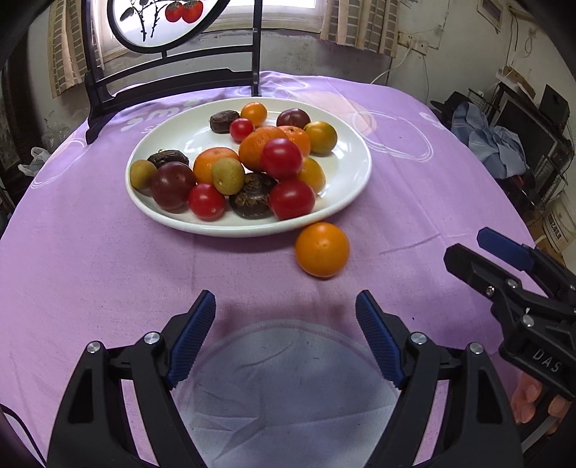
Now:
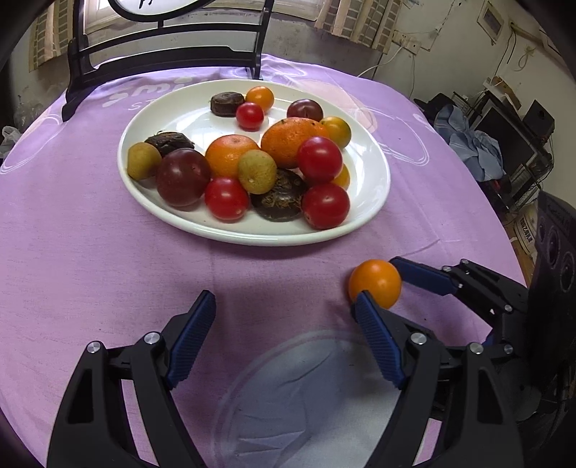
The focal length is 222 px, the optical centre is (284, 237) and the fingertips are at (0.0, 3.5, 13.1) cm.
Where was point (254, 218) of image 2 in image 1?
[232, 217]
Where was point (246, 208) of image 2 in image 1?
[221, 208]
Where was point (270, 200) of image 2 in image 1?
[241, 199]
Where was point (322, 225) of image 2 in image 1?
[284, 217]
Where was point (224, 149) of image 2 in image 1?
[205, 160]
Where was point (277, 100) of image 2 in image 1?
[270, 113]
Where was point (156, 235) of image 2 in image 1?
[155, 234]
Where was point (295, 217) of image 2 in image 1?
[266, 214]
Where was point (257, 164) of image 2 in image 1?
[223, 168]
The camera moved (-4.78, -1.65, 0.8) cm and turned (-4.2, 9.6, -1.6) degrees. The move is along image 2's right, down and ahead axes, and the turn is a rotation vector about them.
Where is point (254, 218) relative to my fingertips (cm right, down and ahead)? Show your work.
Same point in image 1: (232, 217)
Lens distortion: small
Without the rotation = (232, 217) rotated by (4.2, -9.6, 1.6) degrees = (191, 197)
Disparity in x = 191 − 254 = -63 px
Pixels from centre = 191 − 284 = -93 px
Depth = (focal length × move right − pixels from centre × move ahead) / disparity = (222 × (-4.78) − (-93) × 0.8) / (-63) = (-1061.16 − (-74.4)) / (-63) = -986.76 / (-63) = 15.7 cm
Right of the camera = (x − centre x) × depth / focal length = (254 − 284) × 15.7 / 222 = -2.1 cm
Down from the camera = (y − centre y) × depth / focal length = (218 − 237) × 15.7 / 222 = -1.3 cm
From the fingertips = (right, down, depth) − fingertips = (-2.1, -1.3, 15.7) − (0.0, 3.5, 13.1) = (-2.1, -4.8, 2.6) cm
Is that point where the fingertips would close? no
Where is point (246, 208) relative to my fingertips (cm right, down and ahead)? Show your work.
Same point in image 1: (221, 208)
Lens distortion: small
Without the rotation = (221, 208) rotated by (4.2, -9.6, 1.6) degrees = (178, 186)
Disparity in x = 178 − 246 = -68 px
Pixels from centre = 178 − 284 = -106 px
Depth = (focal length × move right − pixels from centre × move ahead) / disparity = (222 × (-4.78) − (-106) × 0.8) / (-68) = (-1061.16 − (-84.8)) / (-68) = -976.36 / (-68) = 14.4 cm
Right of the camera = (x − centre x) × depth / focal length = (246 − 284) × 14.4 / 222 = -2.5 cm
Down from the camera = (y − centre y) × depth / focal length = (208 − 237) × 14.4 / 222 = -1.9 cm
From the fingertips = (right, down, depth) − fingertips = (-2.5, -1.9, 14.4) − (0.0, 3.5, 13.1) = (-2.5, -5.4, 1.3) cm
Is that point where the fingertips would close? no
